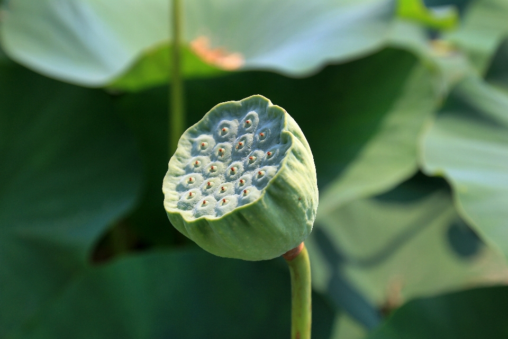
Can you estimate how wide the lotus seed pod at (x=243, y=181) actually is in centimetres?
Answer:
about 8.4 centimetres
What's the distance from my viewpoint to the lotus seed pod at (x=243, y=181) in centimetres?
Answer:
about 40.8 centimetres
